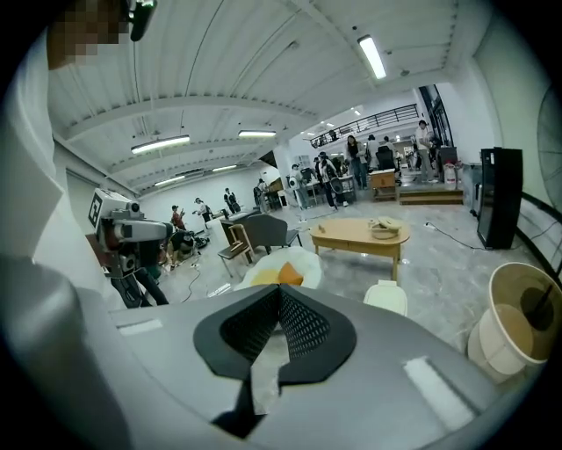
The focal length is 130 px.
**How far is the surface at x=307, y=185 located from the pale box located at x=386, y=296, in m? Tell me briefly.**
Around 4.25 meters.

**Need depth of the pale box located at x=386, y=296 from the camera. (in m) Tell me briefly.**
Roughly 0.51 meters from the viewpoint.

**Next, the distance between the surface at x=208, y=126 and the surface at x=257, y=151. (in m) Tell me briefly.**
Close to 2.74 meters.

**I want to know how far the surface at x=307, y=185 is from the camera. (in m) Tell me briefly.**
About 4.43 meters.

